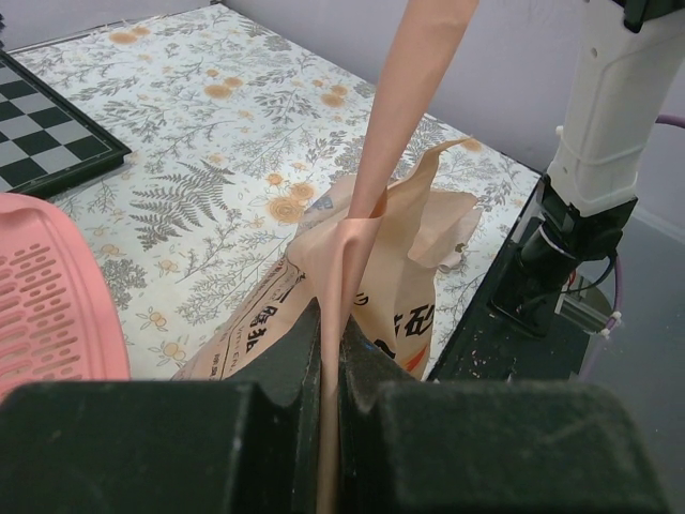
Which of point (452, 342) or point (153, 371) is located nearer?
point (153, 371)

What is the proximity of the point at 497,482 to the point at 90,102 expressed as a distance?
2.178 ft

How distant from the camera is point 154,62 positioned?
649 mm

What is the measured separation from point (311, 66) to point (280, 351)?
0.749 meters

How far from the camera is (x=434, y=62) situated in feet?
0.278

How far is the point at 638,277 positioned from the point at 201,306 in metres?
0.565

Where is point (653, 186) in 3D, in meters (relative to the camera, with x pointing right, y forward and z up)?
(0.504, 0.654, 0.117)

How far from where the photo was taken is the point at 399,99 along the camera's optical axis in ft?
0.288

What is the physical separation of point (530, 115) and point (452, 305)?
418 mm

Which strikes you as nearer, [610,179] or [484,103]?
[610,179]

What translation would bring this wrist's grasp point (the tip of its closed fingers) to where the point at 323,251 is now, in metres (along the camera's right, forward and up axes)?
(-0.001, -0.040, 0.021)

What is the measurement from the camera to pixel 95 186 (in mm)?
461

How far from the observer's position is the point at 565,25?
594mm

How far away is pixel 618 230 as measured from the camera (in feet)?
1.366

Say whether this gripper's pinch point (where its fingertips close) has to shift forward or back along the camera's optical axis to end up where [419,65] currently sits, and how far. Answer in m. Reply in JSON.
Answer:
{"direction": "back", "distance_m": 0.064}

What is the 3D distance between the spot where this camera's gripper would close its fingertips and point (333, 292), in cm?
5.2

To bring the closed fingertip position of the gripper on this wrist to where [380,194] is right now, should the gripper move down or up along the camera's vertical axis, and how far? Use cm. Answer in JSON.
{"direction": "up", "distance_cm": 3.3}

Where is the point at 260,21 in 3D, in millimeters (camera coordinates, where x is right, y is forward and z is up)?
(-152, 863, 495)

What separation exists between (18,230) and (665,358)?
2.136 feet

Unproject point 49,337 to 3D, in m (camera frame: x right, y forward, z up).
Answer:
(-0.174, 0.255, -0.047)

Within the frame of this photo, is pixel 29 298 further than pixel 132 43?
No

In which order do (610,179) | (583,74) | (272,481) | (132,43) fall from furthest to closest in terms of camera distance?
(132,43) → (610,179) → (583,74) → (272,481)

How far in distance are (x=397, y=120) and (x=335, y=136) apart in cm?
55.7

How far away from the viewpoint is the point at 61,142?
46.5 centimetres

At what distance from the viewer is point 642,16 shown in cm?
24.8

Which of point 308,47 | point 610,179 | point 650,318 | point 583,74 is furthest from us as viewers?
point 308,47

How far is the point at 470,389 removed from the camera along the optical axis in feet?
0.110
